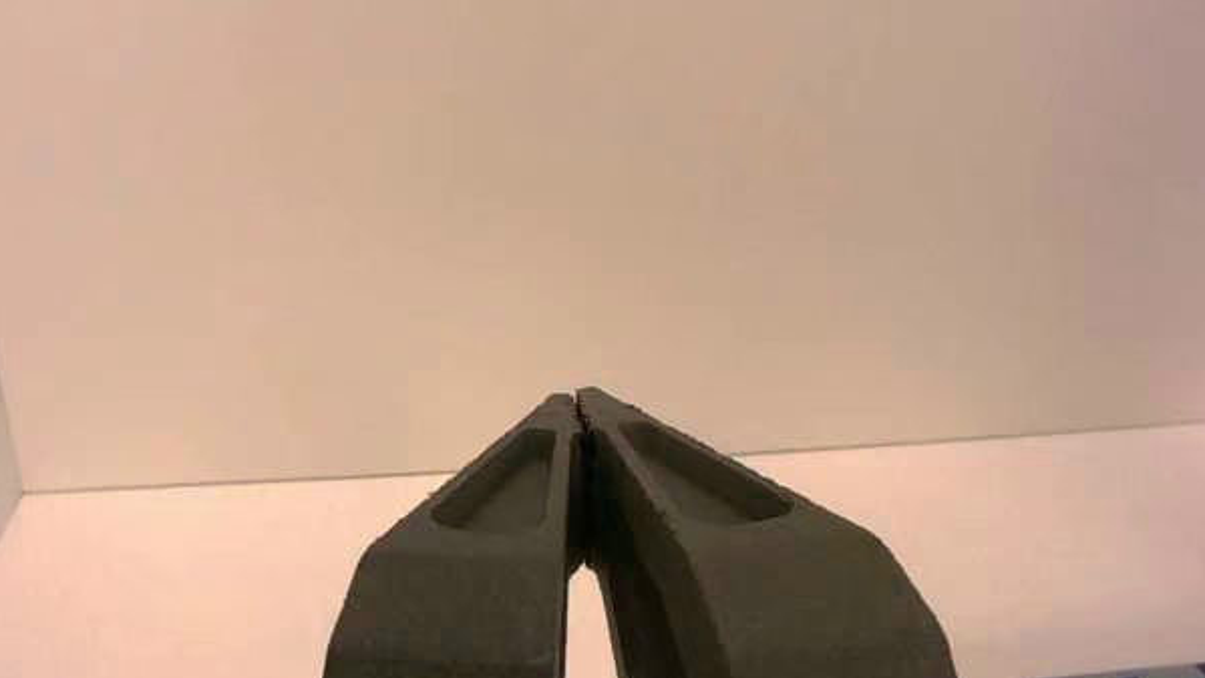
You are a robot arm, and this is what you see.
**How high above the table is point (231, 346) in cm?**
about 11.4 cm

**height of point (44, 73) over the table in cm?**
about 30.4 cm

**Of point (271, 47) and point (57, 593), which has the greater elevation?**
point (271, 47)

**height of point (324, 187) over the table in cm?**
about 23.1 cm

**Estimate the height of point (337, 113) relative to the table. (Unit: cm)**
about 28.0 cm

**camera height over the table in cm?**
about 46.5 cm

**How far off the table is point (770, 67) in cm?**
about 31.3 cm

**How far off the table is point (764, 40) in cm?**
about 33.0 cm

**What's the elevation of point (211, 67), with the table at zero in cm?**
about 30.9 cm

